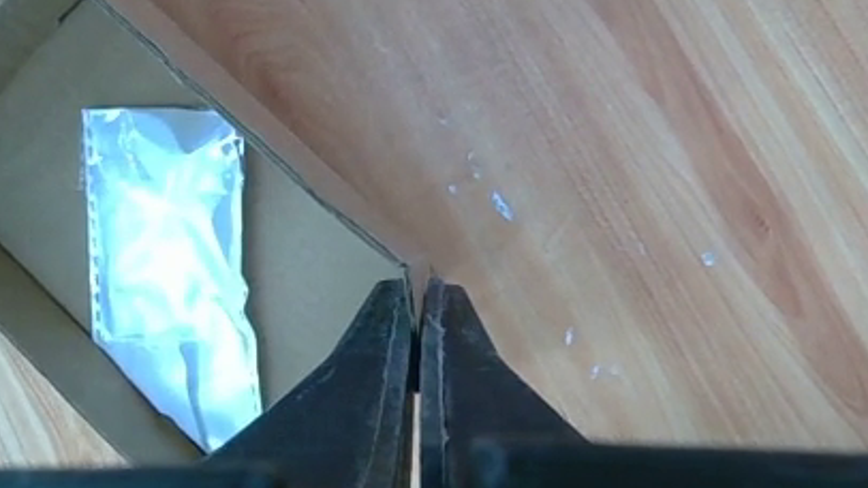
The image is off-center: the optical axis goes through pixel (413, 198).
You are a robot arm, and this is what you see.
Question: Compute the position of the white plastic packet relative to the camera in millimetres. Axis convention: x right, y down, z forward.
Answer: -69, -13, 251

